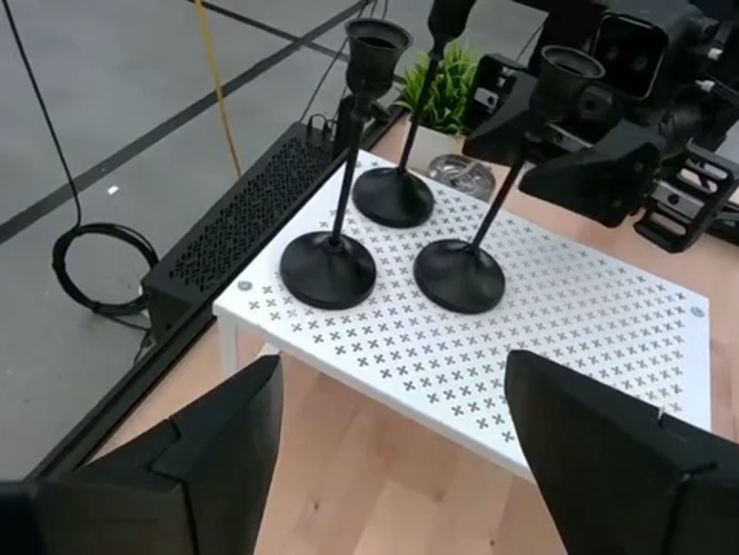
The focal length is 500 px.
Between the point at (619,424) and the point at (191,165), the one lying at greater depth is the point at (191,165).
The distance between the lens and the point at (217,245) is 90.5 cm.
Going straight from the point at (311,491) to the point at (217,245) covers 61.3 cm.
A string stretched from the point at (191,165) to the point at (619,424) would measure 203.0 cm.
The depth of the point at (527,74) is 33.4 cm.
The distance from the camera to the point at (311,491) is 38.4 cm.
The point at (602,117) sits 31.5 cm from the camera.
